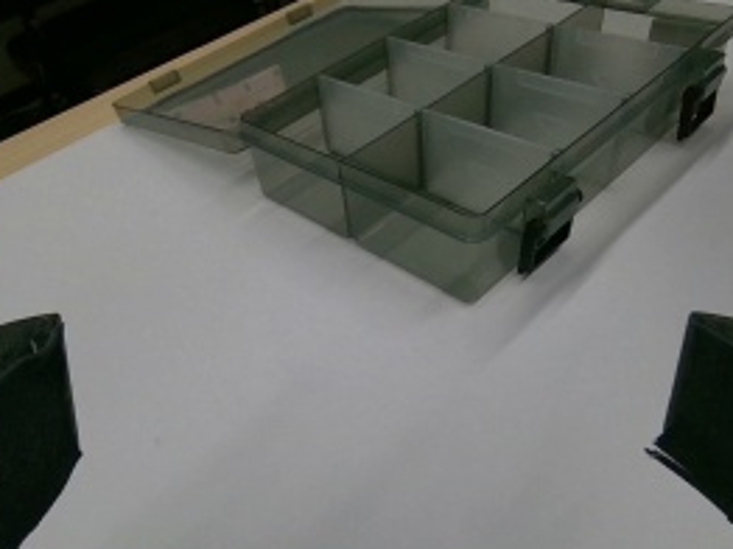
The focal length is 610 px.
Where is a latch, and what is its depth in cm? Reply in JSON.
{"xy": [546, 228], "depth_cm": 21.5}
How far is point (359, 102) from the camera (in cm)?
27.5
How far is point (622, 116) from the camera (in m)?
0.232
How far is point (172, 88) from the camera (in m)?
0.383
